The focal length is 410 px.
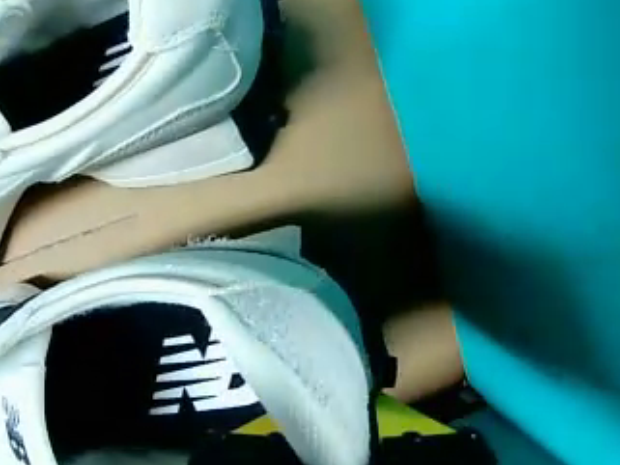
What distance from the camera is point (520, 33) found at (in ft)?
0.277

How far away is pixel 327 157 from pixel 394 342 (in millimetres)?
98

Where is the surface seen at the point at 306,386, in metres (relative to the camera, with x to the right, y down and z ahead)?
(-0.001, 0.032, 0.080)

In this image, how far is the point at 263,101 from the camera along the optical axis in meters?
0.177

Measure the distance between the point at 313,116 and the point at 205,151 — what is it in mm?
57

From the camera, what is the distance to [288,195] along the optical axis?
19.4 centimetres

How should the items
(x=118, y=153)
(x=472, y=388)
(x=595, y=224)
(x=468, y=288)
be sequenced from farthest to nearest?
(x=472, y=388) > (x=468, y=288) > (x=118, y=153) > (x=595, y=224)

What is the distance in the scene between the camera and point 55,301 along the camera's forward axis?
0.096m

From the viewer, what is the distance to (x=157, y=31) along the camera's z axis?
3.55 inches

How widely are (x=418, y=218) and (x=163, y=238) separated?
12.7cm

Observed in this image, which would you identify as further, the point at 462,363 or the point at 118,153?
the point at 462,363

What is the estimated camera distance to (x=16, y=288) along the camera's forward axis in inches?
7.09

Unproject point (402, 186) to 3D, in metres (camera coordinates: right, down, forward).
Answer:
(0.045, -0.023, 0.195)

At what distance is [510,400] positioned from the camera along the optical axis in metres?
0.144

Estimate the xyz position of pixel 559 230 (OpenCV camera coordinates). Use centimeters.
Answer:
(6.6, -0.1, 9.4)

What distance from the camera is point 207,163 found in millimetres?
177

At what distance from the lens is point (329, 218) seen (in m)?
0.194

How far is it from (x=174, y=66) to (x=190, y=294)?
63mm

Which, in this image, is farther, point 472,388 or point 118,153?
point 472,388

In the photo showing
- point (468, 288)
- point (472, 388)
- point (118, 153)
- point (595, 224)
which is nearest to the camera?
point (595, 224)

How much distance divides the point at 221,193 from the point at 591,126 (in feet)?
0.526

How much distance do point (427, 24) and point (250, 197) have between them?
112 millimetres

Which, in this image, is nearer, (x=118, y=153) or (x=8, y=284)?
(x=118, y=153)
